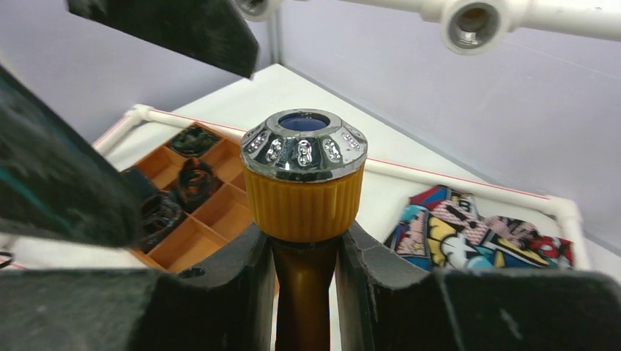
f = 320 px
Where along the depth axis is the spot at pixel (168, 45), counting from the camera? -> 12.4 centimeters, roughly.
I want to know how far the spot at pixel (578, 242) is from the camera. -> It's roughly 48.6 centimeters from the lens.
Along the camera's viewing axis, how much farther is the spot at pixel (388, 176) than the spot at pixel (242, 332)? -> About 54.5 centimeters.
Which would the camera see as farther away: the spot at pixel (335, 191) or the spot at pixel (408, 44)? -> I'd go with the spot at pixel (408, 44).
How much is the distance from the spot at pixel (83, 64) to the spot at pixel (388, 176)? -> Looks like 62.2 centimeters.
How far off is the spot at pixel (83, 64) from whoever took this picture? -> It's about 60.2 centimeters away.
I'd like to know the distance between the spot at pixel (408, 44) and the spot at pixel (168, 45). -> I'd say 58.4 centimeters.
